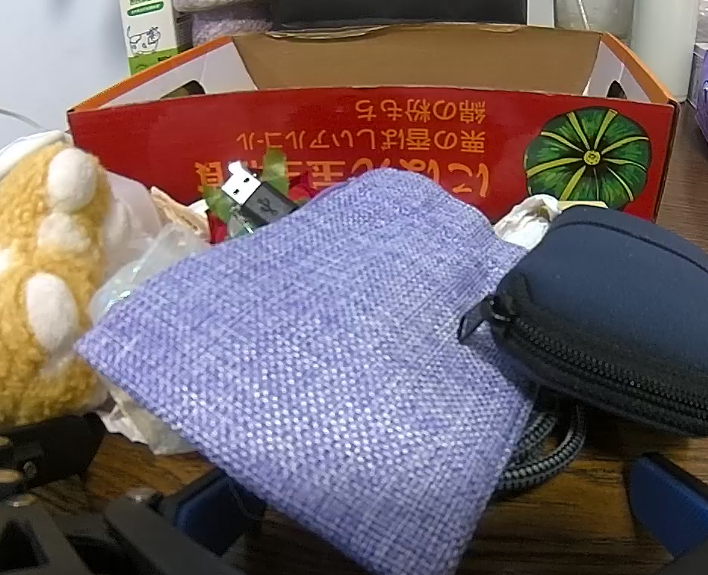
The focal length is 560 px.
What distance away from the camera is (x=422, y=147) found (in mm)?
262

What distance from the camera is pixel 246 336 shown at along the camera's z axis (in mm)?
124

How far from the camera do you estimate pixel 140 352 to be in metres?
0.117

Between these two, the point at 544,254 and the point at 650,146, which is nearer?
the point at 544,254

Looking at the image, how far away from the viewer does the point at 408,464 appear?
107mm

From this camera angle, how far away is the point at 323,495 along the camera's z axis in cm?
10.0

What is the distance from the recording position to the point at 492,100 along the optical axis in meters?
0.239

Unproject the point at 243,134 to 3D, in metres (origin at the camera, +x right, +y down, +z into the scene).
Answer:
(-0.058, -0.078, 0.278)

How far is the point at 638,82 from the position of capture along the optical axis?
0.283 metres

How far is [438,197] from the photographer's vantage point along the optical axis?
0.198 meters

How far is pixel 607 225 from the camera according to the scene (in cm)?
15.5

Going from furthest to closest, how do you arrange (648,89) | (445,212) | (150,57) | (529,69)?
1. (150,57)
2. (529,69)
3. (648,89)
4. (445,212)

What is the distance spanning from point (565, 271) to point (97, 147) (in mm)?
282

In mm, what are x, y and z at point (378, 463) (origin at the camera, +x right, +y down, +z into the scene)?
(4, 34, 106)

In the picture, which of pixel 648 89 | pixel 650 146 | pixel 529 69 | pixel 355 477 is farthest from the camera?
pixel 529 69

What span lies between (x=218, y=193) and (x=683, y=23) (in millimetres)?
458

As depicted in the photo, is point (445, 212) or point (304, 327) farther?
point (445, 212)

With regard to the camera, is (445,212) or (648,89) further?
(648,89)

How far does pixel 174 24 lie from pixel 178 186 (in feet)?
1.396

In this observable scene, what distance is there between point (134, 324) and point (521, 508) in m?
0.112

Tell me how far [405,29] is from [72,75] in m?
0.644

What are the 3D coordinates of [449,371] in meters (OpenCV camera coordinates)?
(0.022, 0.020, 0.130)

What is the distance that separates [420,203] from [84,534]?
0.488 ft
